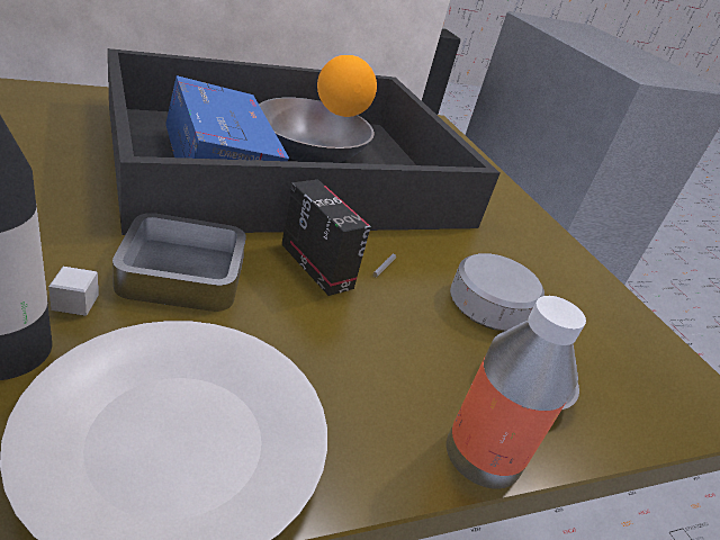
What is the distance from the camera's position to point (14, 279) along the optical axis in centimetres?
34.7

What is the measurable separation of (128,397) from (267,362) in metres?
0.096

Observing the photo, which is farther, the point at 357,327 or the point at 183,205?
the point at 183,205

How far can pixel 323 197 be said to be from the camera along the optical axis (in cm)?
53.1

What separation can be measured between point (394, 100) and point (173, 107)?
0.331m

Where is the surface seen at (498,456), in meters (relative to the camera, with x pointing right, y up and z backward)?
(0.090, -0.121, -0.380)

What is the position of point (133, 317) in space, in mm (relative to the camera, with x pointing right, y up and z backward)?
(-179, -38, -455)

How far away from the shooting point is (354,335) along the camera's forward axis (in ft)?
1.627

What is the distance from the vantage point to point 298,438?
1.247 feet

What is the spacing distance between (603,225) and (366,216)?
3.567ft

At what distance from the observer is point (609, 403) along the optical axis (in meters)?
0.497

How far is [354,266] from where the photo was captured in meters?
0.528

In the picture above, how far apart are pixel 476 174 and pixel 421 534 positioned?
396 mm

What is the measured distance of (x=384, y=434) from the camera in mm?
417

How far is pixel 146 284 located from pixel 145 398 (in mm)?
107

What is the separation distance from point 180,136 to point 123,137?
0.097 m

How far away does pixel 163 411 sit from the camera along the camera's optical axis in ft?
1.267

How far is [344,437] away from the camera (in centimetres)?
40.7

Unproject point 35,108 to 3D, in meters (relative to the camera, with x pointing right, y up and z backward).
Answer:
(-0.397, 0.197, -0.705)
